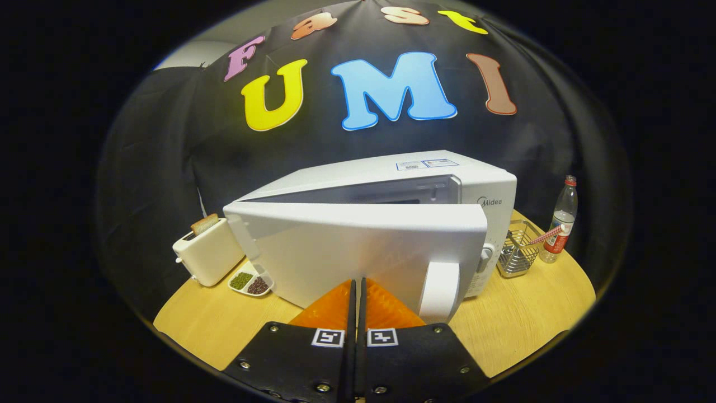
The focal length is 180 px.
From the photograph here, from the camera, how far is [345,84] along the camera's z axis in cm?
43.2

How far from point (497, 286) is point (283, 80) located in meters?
0.891

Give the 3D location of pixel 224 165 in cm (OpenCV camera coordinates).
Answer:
(-58.9, -20.8, 58.9)

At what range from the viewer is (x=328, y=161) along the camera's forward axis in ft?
1.796

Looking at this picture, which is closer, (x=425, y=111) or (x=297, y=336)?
(x=297, y=336)

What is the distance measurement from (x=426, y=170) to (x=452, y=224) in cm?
11.1

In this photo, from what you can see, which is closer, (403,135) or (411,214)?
(411,214)

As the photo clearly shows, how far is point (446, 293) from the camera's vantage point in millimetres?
95

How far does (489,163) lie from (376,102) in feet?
1.304

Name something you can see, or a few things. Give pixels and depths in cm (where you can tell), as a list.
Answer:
- bottle (560, 221)
- microwave (391, 224): 11.2 cm

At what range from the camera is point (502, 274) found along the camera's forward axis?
0.261 m

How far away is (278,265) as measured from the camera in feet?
0.673

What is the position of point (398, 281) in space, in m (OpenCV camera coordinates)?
(0.028, 0.066, 0.132)

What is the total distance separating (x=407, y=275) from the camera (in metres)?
0.126

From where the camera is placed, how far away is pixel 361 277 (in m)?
0.145

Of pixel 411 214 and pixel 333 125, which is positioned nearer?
pixel 411 214

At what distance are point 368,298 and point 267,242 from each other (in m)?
0.140

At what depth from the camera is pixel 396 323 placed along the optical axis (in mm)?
80
